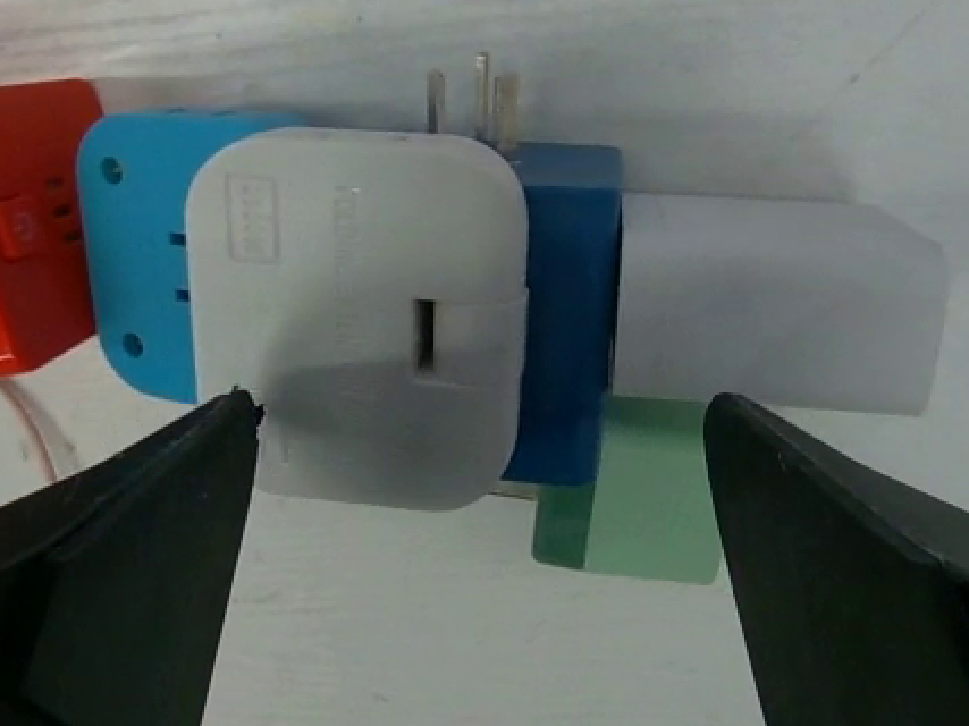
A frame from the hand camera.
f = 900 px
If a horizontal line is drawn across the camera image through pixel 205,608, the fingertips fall above it.
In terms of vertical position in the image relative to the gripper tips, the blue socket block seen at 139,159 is further up.
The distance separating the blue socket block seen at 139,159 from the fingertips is 3.7 in.
